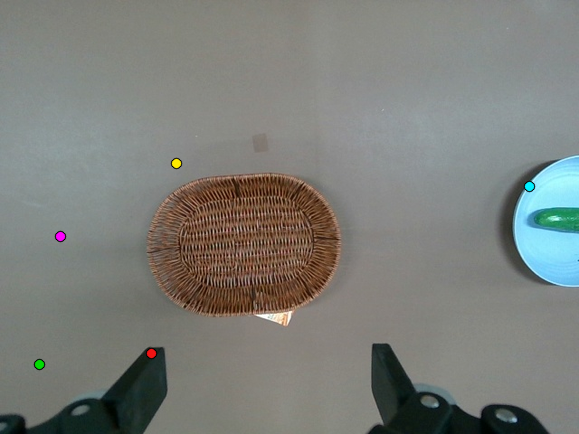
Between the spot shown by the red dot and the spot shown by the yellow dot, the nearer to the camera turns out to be the spot shown by the red dot.
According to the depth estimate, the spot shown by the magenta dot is 57.2 centimeters from the camera.
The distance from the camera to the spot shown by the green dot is 59.9 centimeters.
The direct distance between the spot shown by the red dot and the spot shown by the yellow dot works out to 48.0 centimeters.
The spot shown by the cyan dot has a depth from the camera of 56.7 centimeters.
